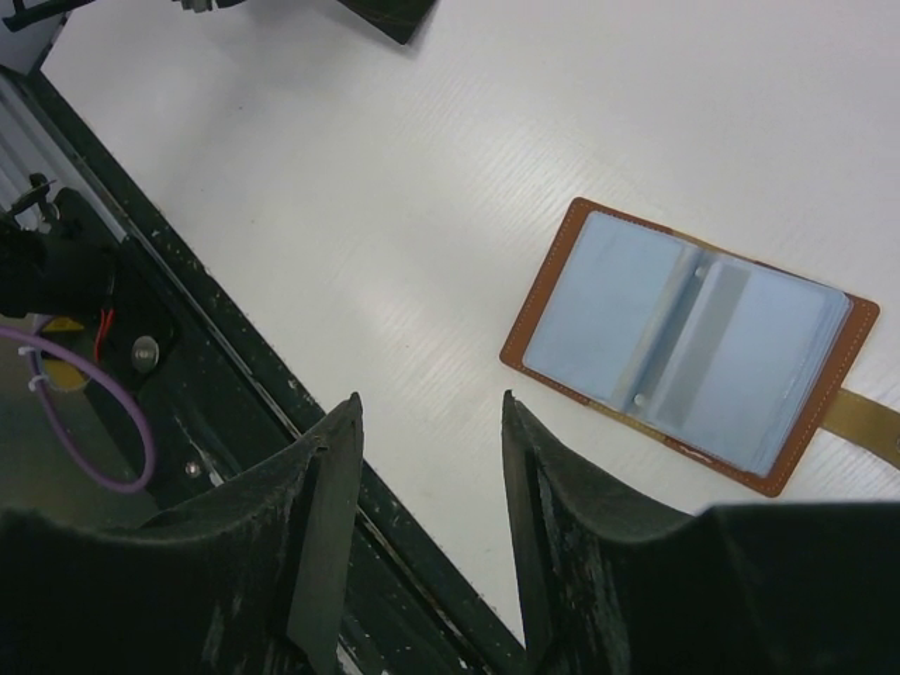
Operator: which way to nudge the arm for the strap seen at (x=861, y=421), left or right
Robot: right
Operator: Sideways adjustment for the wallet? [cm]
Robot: right 13.8
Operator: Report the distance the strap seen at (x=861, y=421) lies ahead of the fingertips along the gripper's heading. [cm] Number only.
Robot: 5.3
